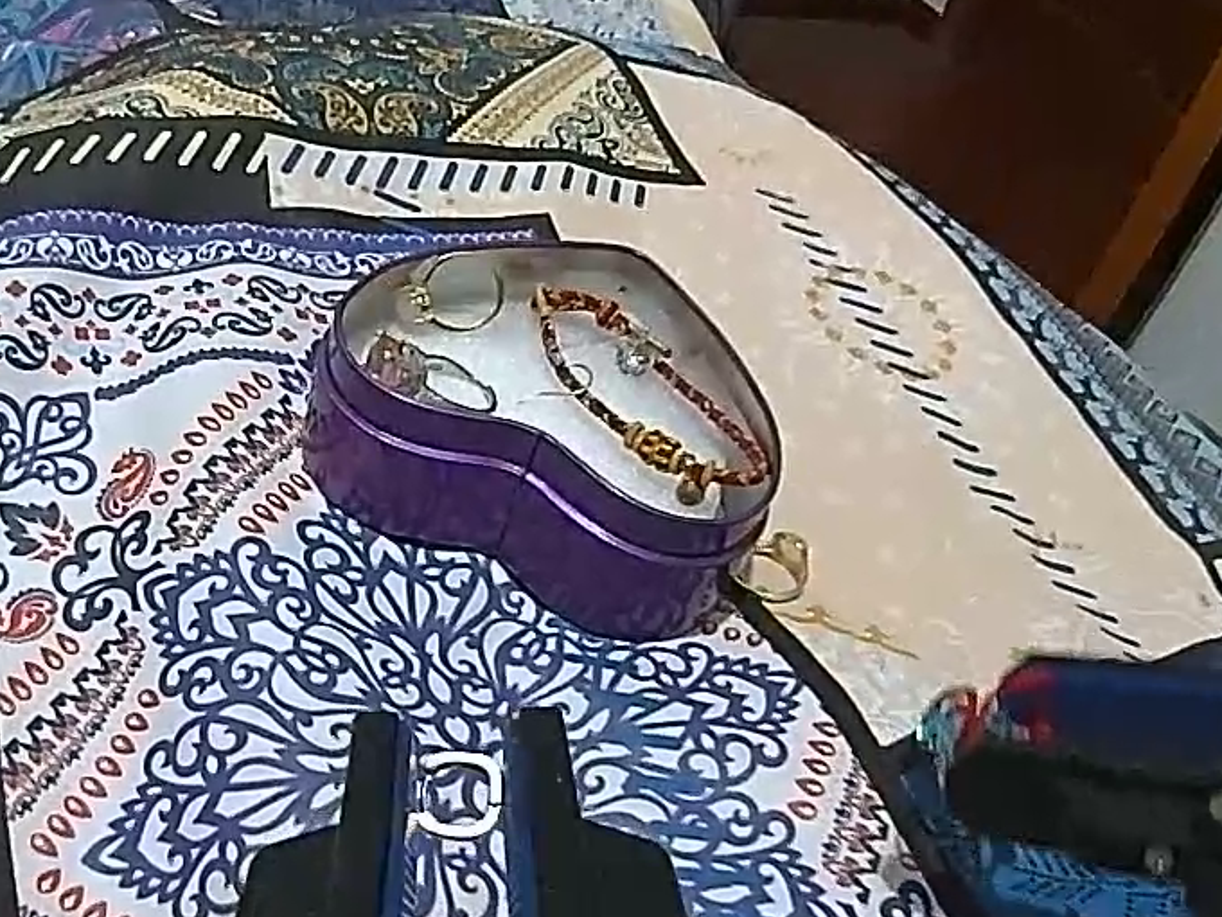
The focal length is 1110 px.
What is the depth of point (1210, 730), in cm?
14.6
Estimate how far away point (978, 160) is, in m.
1.851
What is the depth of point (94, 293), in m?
0.264
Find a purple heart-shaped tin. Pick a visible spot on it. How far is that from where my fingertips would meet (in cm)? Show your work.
Where the fingertips would meet: pixel (462, 757), depth ≈ 13.1 cm
Purple heart-shaped tin: pixel (536, 516), depth ≈ 22.1 cm
Ahead = object depth - fingertip depth = 22.1 - 13.1 = 9.0 cm
Right of the fingertips ≈ 1.5 cm
Down from the fingertips ≈ -2.5 cm
Total distance = √(ahead² + right² + down²) = √(9.0² + 1.5² + (-2.5)²) = 9.5 cm
